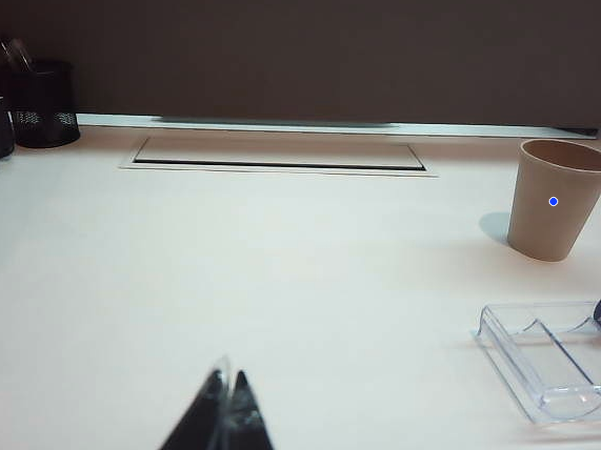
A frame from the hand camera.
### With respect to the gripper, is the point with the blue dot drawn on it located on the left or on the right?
Going by the photo, right.

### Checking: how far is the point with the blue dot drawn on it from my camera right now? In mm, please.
394 millimetres, roughly.

